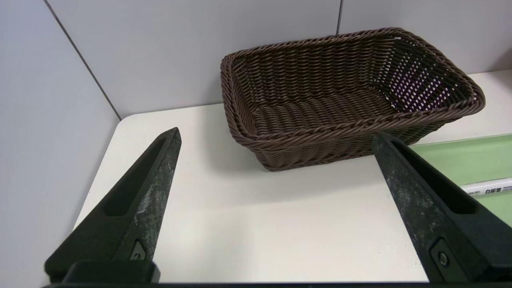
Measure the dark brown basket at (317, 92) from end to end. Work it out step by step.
Actual size: about 29.6 cm
Endpoints: (226, 114), (469, 77)
Apparent size = sqrt((469 - 226)^2 + (114 - 77)^2) = 246 px
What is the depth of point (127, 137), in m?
0.45
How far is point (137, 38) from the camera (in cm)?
38.4
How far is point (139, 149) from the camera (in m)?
0.42
